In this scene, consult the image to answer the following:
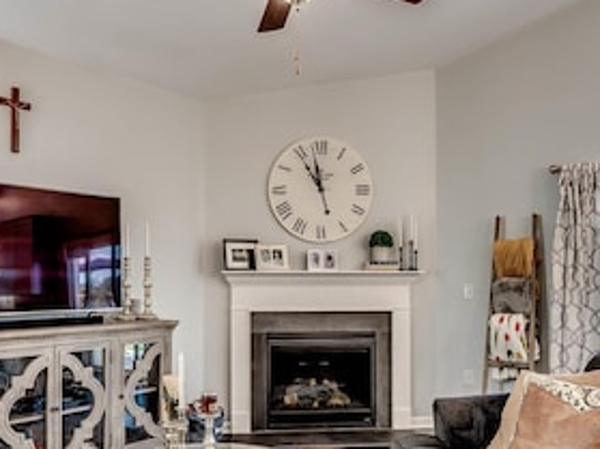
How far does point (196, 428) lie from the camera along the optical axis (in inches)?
199

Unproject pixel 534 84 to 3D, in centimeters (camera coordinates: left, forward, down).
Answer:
(-173, 511, -103)

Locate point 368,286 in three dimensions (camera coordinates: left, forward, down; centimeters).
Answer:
(-53, 528, 51)

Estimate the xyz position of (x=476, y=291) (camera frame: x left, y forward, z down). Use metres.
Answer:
(-1.36, 5.22, 0.53)

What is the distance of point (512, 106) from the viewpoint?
519cm

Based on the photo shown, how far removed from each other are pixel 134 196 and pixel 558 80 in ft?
10.6

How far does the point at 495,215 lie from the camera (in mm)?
5200

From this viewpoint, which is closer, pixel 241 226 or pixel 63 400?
pixel 63 400

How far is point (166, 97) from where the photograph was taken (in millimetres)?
5172

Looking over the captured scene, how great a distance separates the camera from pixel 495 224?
5.16 meters

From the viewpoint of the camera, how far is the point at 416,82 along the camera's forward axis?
5.50m

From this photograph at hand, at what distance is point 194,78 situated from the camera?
499 centimetres

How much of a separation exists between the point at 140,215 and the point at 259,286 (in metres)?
1.10

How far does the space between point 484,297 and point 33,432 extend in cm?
342

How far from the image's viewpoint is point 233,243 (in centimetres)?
523

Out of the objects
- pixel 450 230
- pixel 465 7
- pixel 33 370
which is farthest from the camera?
pixel 450 230

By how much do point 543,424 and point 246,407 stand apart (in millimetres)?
3026

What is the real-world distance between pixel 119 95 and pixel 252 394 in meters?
2.51

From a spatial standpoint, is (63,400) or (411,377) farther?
(411,377)

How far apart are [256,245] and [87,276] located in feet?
5.08

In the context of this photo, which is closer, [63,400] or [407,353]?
[63,400]

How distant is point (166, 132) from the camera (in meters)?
5.15

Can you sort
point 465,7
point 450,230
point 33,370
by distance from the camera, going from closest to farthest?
point 33,370, point 465,7, point 450,230
